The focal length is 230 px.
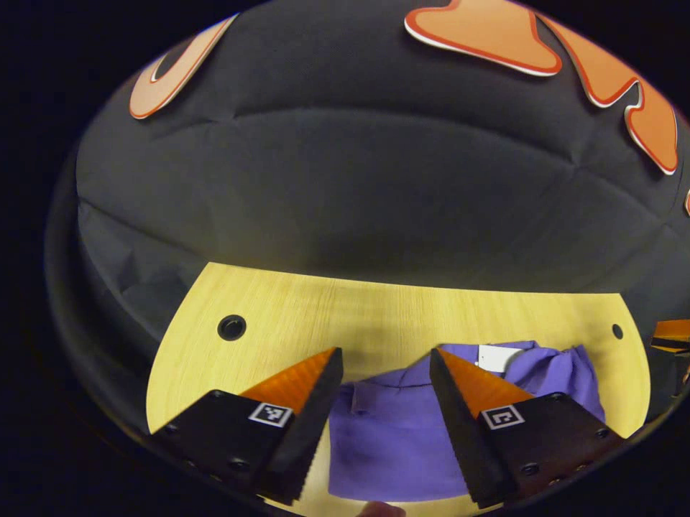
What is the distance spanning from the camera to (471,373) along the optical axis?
9.8cm

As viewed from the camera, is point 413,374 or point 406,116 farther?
point 413,374

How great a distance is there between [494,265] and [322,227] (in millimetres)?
267

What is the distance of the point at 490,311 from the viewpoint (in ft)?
1.149

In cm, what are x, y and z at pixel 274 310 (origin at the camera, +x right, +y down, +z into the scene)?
(-12.7, 10.3, 38.7)

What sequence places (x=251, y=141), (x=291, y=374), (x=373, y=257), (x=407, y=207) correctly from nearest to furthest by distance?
(x=291, y=374)
(x=251, y=141)
(x=407, y=207)
(x=373, y=257)

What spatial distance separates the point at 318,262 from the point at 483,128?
310mm

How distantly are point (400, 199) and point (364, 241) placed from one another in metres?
0.093

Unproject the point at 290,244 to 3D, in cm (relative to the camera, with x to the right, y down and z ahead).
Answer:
(-8.2, -2.4, 34.0)

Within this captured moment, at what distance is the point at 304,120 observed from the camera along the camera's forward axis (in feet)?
0.558

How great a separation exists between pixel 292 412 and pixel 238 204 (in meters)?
0.280

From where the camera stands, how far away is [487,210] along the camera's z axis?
21.4cm

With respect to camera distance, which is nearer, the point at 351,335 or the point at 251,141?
the point at 251,141

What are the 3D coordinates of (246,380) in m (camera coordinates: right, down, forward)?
(-0.161, 0.207, 0.283)

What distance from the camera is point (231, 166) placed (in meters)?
0.222

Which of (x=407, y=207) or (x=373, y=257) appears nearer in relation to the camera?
(x=407, y=207)

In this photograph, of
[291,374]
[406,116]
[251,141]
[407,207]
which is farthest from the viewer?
[407,207]

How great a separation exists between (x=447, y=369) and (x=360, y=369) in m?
0.227

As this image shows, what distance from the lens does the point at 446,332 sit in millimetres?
335

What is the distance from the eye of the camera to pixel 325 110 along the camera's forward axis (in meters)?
0.155

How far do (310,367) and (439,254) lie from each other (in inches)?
9.85

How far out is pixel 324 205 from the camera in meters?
0.257

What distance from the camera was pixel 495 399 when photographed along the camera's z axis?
67mm
